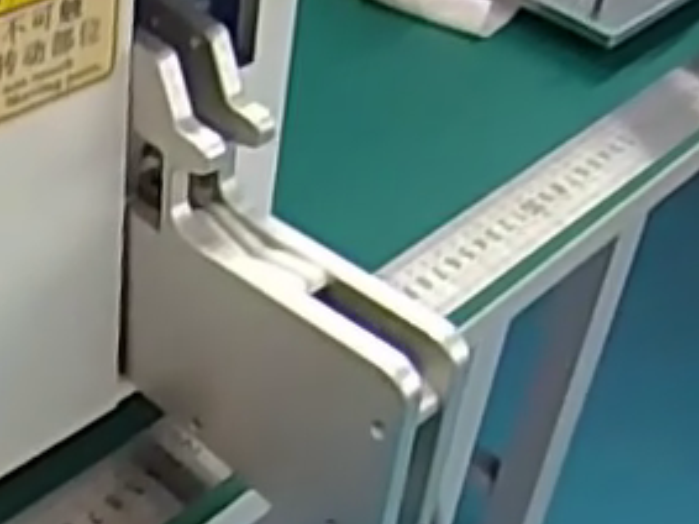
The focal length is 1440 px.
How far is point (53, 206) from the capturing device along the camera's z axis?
43.5 cm

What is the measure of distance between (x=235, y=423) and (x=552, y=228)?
231mm

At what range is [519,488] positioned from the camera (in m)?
1.416

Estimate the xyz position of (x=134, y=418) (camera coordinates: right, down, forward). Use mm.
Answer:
(-80, 58, 533)

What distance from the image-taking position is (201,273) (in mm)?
463

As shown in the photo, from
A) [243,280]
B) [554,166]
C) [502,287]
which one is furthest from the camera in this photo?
[554,166]

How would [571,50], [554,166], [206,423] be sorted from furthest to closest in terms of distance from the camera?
[571,50]
[554,166]
[206,423]

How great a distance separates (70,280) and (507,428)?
988 mm

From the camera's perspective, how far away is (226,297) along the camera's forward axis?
462mm

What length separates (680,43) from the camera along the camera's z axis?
0.836 meters

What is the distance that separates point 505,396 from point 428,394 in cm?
94.8

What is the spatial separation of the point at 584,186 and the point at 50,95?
1.137 ft

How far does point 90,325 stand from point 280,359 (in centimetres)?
7.5

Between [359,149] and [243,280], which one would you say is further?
[359,149]

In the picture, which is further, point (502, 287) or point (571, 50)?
point (571, 50)

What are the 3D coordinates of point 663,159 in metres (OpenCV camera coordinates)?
(0.153, -0.051, 0.730)

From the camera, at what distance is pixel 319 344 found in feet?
1.426

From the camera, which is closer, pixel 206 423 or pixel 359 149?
pixel 206 423

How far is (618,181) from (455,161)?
134 millimetres

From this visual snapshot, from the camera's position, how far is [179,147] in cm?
44.0

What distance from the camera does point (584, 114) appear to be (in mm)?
778

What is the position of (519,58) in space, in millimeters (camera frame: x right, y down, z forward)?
(92, -112, 802)

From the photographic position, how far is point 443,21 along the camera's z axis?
2.653 feet
